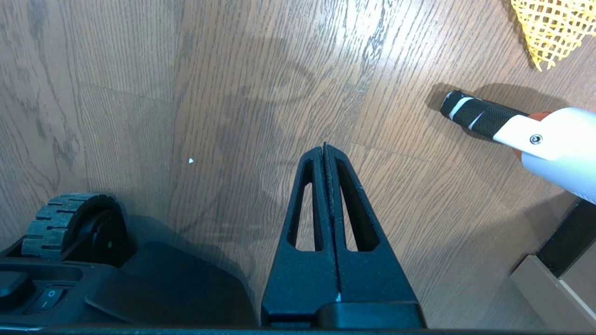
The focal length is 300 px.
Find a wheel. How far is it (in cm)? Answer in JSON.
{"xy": [73, 208], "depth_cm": 39.9}
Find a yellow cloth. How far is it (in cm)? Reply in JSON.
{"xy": [557, 21], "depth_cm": 35.1}
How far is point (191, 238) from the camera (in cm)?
51.8
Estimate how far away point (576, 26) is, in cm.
35.3
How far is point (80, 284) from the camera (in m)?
0.311
